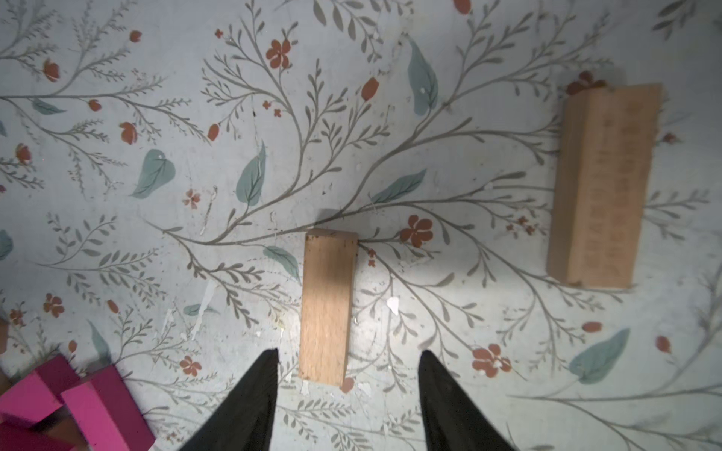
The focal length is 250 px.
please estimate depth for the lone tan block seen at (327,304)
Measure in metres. 0.127 m
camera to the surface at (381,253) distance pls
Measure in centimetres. 13.4 cm
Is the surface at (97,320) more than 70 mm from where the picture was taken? yes
